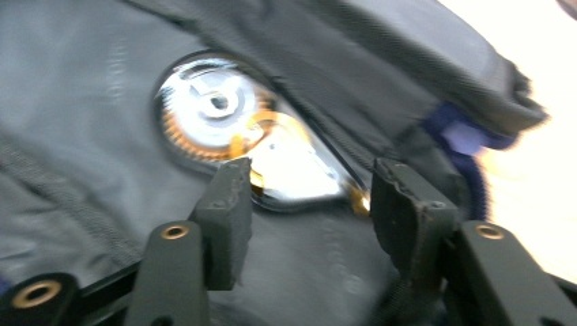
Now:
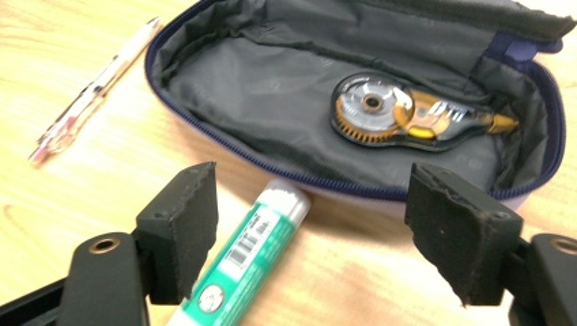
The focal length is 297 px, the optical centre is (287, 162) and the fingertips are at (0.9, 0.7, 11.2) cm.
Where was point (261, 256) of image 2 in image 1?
out of view
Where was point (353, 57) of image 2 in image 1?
[246, 59]
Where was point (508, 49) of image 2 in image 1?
[446, 128]
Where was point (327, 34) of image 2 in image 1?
[226, 15]
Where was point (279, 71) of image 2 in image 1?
[131, 57]
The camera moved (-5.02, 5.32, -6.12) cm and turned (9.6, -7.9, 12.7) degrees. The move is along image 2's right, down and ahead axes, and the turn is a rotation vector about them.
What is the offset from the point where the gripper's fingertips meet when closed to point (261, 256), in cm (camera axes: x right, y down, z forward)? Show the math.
In image 1: out of view, so can't triangulate
Depth ≈ 13.0 cm
Right of the camera = (x - centre x) · depth / focal length = (261 - 287) · 13.0 / 297 = -1.1 cm
Down from the camera = (y - centre y) · depth / focal length = (256 - 162) · 13.0 / 297 = 4.1 cm
Offset = (right, down, depth) - fingertips = (-1.1, 4.1, 13.0) - (0.9, 0.7, 11.2) = (-2.0, 3.4, 1.8) cm
Would closing now pinch that exact spot? no
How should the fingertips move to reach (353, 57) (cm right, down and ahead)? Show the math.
In image 1: (246, 59)
Lens distortion: small
Corrected for the turn = (246, 59) rotated by (-9.6, 7.9, -12.7) degrees = (273, 119)
Shift in x = 273 - 353 = -80 px
Pixels from centre = 273 - 287 = -14 px
Depth = (focal length · move right - pixels from centre · move ahead) / shift = (297 · (-5.02) - (-14) · (-6.12)) / (-80) = (-1490.94 - 85.68) / (-80) = -1576.62 / (-80) = 19.7 cm
Right of the camera = (x - centre x) · depth / focal length = (353 - 287) · 19.7 / 297 = 4.4 cm
Down from the camera = (y - centre y) · depth / focal length = (57 - 162) · 19.7 / 297 = -7.0 cm
Offset = (right, down, depth) - fingertips = (4.4, -7.0, 19.7) - (0.9, 0.7, 11.2) = (3.5, -7.7, 8.5) cm
Would closing now pinch that exact spot? no
